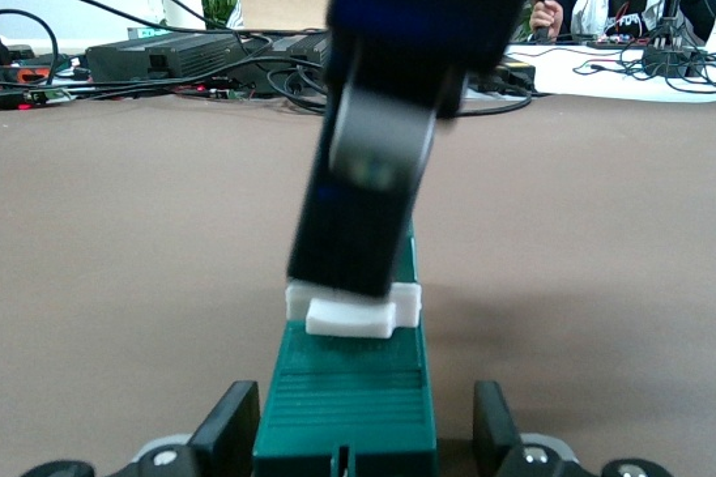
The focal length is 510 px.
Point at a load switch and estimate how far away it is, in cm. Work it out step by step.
Location: (346, 400)
Endpoints: (270, 388), (429, 375)
Span in the image = sqrt((429 - 270)**2 + (388 - 375)**2) = 160 px
Real span ~ 4.3 cm
Depth = focal length * real span / span in the image = 510 * 4.3 / 160 = 13.7 cm
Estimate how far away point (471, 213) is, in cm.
31.0
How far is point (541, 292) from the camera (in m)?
0.231
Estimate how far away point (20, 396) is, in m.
0.173
